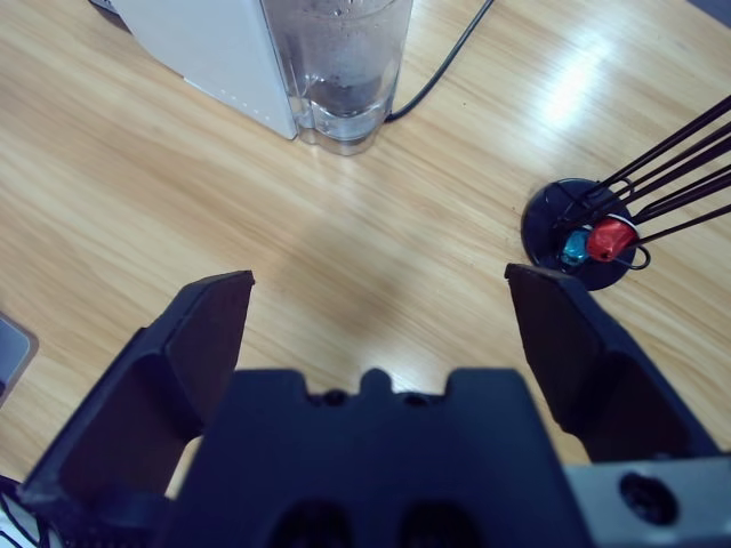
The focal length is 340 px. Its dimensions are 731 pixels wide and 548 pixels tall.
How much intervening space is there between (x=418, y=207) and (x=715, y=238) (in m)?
0.311

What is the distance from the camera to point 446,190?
330 millimetres

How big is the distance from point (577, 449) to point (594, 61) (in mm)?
399

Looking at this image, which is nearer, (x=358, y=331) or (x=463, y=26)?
(x=358, y=331)

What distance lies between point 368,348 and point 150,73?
0.342m

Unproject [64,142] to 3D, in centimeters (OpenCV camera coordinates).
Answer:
(-29.3, -14.0, 31.2)

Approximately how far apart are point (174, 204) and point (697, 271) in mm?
511

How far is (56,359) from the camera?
0.283 meters

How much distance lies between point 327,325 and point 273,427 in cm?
25.2

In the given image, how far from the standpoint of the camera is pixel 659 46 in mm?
370

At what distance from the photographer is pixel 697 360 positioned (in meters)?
0.321

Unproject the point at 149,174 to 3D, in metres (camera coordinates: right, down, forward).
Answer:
(-0.209, -0.107, 0.313)

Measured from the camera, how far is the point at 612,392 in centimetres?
7.7

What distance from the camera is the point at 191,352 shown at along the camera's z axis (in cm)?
8.3

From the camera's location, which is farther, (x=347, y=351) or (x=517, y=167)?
(x=517, y=167)

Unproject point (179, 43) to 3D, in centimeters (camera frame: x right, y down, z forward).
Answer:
(-15.8, -20.0, 27.1)

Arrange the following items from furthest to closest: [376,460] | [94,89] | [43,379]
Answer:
[94,89], [43,379], [376,460]

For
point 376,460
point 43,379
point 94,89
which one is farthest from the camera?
point 94,89

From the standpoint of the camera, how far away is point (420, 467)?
1.80 inches

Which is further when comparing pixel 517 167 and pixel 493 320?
pixel 517 167

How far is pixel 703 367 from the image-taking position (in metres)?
0.320

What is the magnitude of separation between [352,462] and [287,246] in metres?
0.283

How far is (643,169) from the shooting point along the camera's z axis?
0.347m
